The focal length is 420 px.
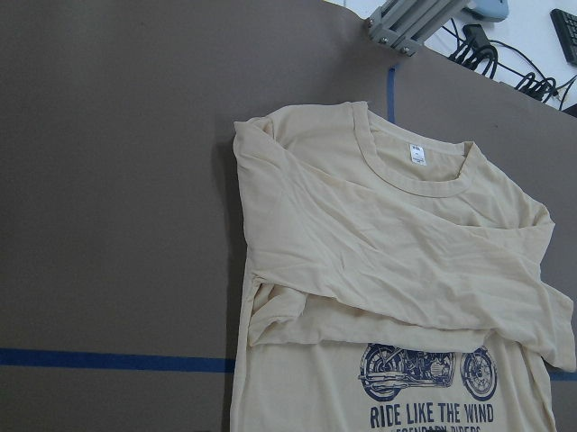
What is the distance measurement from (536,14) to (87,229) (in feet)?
3.55

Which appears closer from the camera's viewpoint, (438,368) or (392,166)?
(438,368)

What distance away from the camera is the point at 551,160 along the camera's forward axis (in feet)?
2.01

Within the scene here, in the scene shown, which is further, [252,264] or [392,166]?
[392,166]

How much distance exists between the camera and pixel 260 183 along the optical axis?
377mm

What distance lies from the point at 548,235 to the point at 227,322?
16.35 inches

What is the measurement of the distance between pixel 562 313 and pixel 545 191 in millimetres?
170

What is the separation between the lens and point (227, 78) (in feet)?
1.30

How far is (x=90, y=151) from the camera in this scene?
320 mm

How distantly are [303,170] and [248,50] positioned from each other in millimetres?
133

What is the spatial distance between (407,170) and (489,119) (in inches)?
7.60

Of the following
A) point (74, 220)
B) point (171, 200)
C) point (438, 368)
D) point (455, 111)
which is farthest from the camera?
point (455, 111)

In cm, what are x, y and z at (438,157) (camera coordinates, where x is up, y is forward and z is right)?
(7.2, 49.9, 17.8)

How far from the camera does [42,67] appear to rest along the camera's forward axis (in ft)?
1.06

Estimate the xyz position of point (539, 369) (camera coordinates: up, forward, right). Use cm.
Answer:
(-16.9, 46.6, 28.0)

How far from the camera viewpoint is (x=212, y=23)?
40.7 cm

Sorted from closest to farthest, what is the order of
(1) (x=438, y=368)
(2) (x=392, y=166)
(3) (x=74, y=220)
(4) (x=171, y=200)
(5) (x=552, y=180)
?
(3) (x=74, y=220) < (4) (x=171, y=200) < (1) (x=438, y=368) < (2) (x=392, y=166) < (5) (x=552, y=180)

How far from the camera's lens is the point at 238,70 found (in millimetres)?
406

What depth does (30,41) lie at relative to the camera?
32.3cm

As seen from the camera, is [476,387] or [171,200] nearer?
[171,200]

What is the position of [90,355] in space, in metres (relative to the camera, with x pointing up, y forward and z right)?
(-0.092, 0.281, -0.133)

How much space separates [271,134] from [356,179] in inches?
4.09

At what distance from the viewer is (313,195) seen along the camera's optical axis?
402 millimetres
